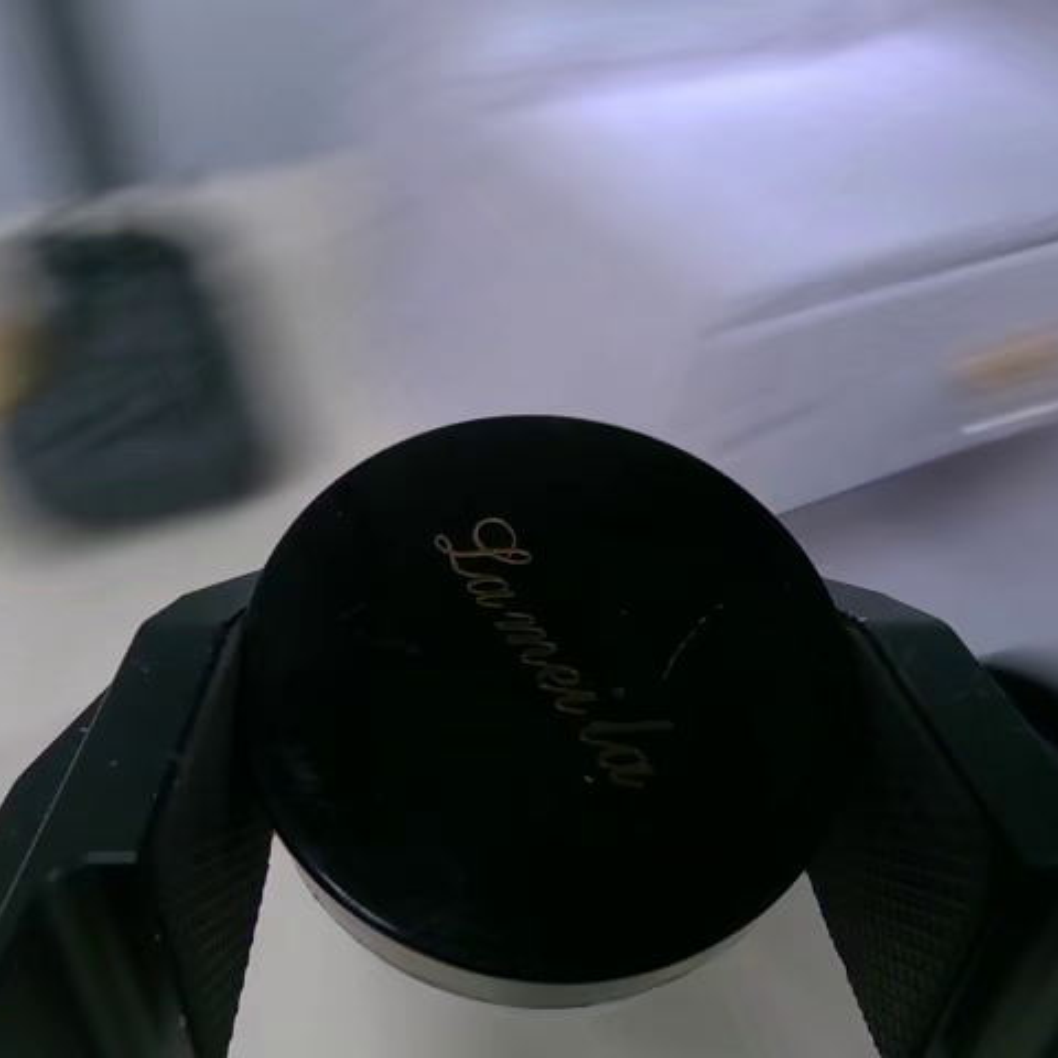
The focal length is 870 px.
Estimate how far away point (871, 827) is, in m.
0.069
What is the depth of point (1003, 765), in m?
0.060
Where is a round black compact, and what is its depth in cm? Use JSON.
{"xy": [545, 684], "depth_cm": 7.2}
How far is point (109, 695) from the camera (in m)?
0.068
